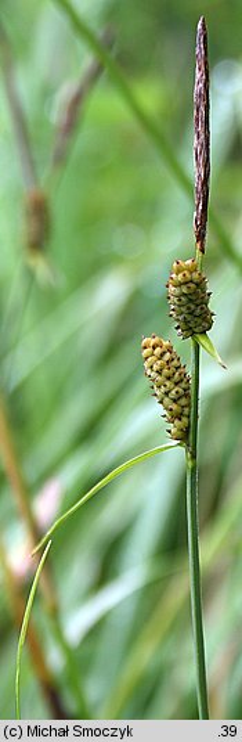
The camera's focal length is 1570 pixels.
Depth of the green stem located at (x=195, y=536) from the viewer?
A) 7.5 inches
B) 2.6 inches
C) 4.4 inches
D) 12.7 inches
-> A
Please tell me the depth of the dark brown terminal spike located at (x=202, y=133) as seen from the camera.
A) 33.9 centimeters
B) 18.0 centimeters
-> B
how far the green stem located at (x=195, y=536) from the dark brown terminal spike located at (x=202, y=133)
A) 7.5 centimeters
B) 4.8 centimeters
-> B
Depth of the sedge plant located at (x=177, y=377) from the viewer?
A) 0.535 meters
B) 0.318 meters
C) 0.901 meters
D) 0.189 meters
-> D
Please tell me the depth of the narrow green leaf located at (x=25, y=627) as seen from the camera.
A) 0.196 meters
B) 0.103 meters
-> A
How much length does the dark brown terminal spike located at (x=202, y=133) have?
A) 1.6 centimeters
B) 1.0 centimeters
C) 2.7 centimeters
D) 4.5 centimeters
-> C
